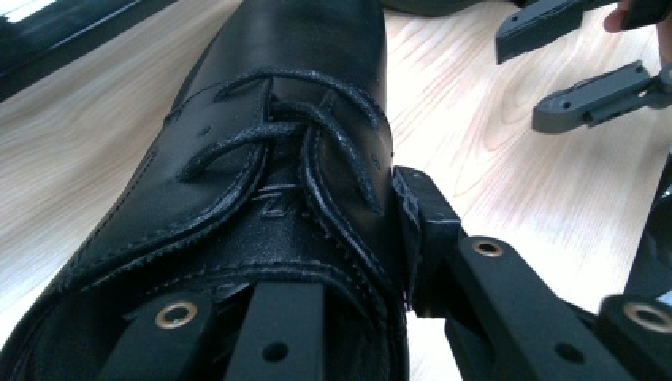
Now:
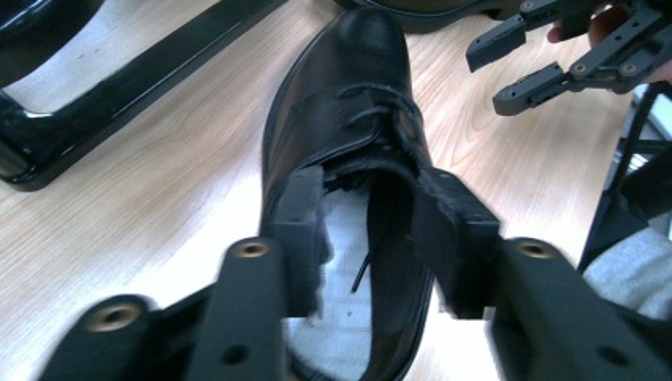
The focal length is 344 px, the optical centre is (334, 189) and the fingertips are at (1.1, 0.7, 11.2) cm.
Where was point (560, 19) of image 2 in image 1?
[626, 0]
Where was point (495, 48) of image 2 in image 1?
[536, 31]
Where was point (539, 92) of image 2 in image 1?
[605, 106]
